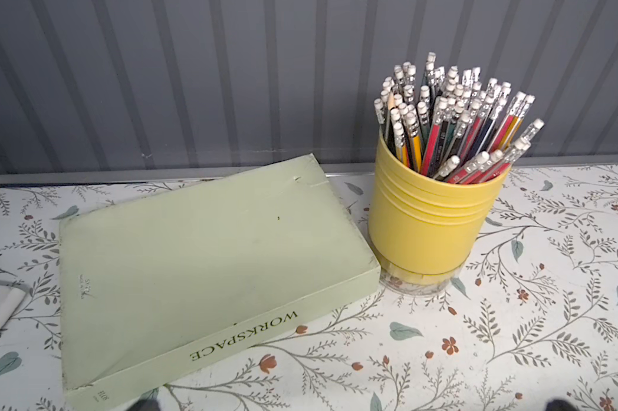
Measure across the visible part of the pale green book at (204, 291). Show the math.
True size ≈ 17.6 cm
Opposite edges: (163, 194), (232, 355)
Apparent size = √((232 − 163)² + (355 − 194)²) = 175 px
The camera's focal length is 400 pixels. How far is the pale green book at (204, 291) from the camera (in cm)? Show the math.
Distance = focal length × true size / apparent size = 400 × 17.6 / 175 = 40.2 cm
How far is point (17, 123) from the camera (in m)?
0.475
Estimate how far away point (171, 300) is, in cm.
34.5
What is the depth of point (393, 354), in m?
0.372
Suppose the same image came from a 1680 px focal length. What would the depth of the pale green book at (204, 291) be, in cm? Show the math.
Distance = focal length × true size / apparent size = 1680 × 17.6 / 175 = 169.0 cm
